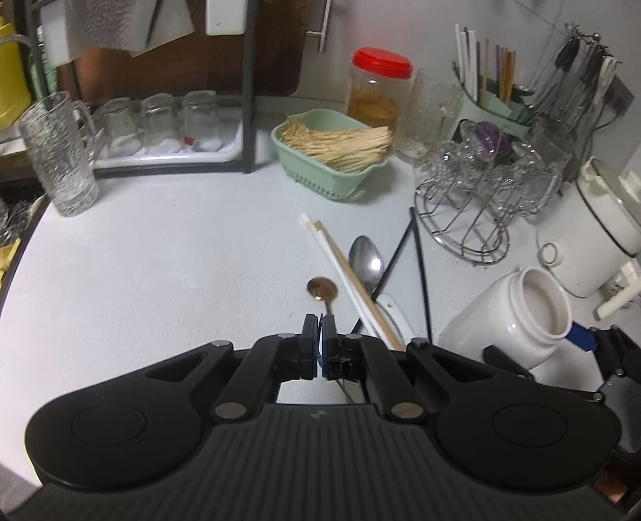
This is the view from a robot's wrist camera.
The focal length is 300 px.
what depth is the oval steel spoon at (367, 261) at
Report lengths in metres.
Around 0.315 m.
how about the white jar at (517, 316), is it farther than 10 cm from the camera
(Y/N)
Y
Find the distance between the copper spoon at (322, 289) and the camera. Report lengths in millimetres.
About 307 mm.
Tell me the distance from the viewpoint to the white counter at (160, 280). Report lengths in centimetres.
I'd say 28.1 cm.
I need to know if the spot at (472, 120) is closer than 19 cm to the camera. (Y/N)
N
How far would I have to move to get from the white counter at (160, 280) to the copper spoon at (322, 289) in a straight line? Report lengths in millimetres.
That's roughly 171 mm.
